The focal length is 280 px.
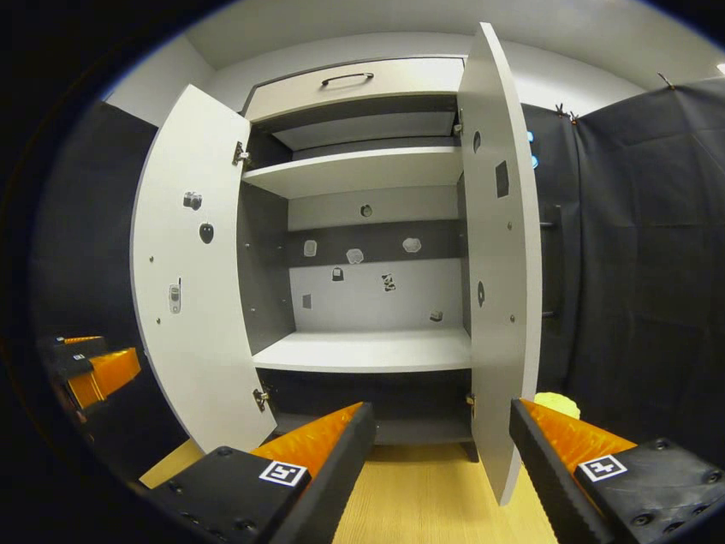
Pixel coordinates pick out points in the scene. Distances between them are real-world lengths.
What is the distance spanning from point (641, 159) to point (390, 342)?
1.096 meters

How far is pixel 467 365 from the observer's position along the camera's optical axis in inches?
17.29

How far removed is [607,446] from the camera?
50 millimetres

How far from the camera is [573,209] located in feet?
2.512

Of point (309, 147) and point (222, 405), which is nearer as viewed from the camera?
point (222, 405)

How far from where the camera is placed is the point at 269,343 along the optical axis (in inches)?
25.48

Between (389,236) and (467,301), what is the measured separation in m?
0.292

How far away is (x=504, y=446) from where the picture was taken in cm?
22.1

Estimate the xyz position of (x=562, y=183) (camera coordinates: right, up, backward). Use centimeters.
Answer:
(71.5, 39.6, -77.0)

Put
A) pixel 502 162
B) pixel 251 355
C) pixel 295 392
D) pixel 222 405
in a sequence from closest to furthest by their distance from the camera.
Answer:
pixel 502 162 → pixel 222 405 → pixel 251 355 → pixel 295 392

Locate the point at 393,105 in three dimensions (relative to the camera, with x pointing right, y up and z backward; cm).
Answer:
(3.9, 43.3, -52.3)

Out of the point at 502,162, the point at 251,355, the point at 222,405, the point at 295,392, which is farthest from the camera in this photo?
the point at 295,392

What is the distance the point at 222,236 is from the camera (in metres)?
0.497

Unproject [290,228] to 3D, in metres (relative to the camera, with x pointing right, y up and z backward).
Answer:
(-0.219, 0.144, -0.789)

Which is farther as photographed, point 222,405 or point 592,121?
point 592,121

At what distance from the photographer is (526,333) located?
0.184 metres

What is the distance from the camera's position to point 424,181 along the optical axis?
650 millimetres

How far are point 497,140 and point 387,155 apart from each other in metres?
0.299

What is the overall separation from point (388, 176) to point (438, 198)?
0.167 meters

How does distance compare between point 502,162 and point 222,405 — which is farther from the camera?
point 222,405

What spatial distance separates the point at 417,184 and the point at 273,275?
463 millimetres

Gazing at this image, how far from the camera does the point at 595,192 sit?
28.43 inches

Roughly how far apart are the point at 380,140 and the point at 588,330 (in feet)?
3.494
